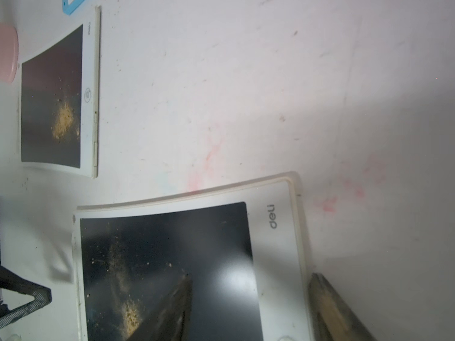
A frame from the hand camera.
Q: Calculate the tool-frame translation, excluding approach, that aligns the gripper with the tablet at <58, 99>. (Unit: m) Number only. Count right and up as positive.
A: [-0.209, 0.053]
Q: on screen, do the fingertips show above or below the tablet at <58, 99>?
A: below
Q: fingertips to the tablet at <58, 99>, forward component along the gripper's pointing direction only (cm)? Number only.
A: 16.9
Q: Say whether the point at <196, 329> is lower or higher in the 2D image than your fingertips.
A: lower
